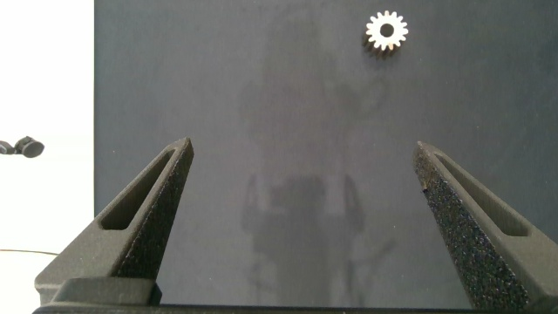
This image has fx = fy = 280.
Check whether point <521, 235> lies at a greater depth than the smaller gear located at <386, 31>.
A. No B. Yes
A
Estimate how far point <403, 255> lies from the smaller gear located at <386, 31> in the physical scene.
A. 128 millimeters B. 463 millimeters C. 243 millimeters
C
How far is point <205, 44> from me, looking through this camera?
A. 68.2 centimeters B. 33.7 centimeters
B
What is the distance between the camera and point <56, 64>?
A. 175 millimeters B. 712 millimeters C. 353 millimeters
C
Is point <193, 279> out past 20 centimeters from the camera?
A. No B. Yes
B
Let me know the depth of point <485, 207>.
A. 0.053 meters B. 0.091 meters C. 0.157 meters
B
